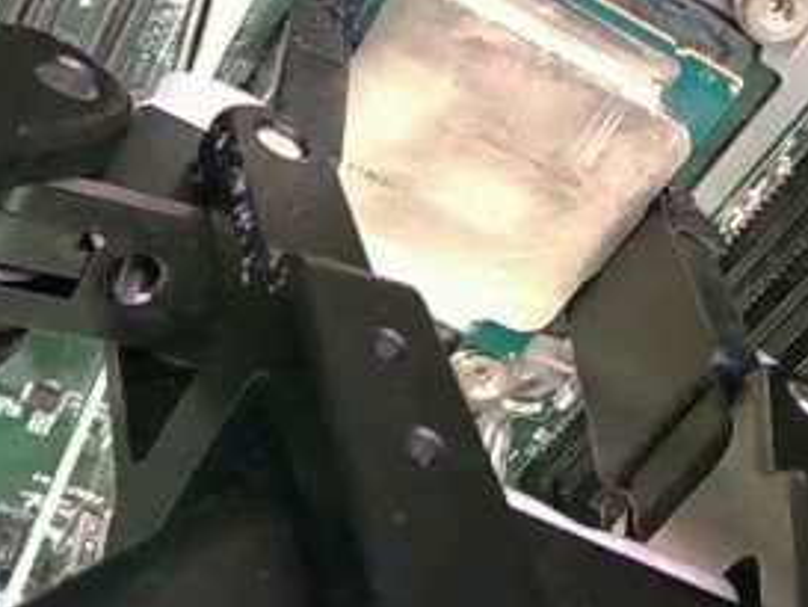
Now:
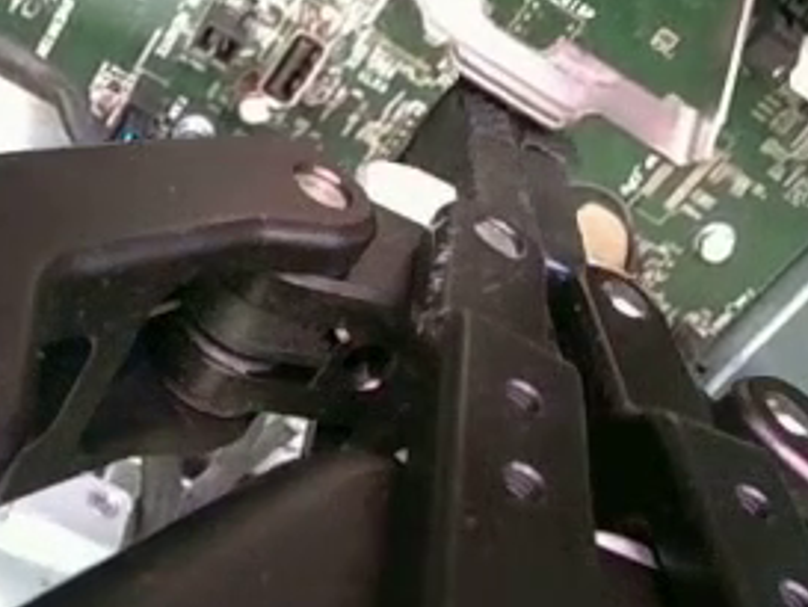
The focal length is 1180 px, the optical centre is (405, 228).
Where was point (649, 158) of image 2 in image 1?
out of view
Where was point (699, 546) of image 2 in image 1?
on the gripper
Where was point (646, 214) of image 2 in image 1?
out of view
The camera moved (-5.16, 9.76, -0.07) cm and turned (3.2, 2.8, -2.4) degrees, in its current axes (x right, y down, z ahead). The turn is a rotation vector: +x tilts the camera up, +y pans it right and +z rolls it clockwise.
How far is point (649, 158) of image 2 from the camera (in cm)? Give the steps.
Match in image 1: out of view, so can't triangulate
Depth: about 21.9 cm
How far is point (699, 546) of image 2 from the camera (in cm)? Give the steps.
Match in image 1: it moves with the camera, so can't triangulate
Depth: about 8.8 cm
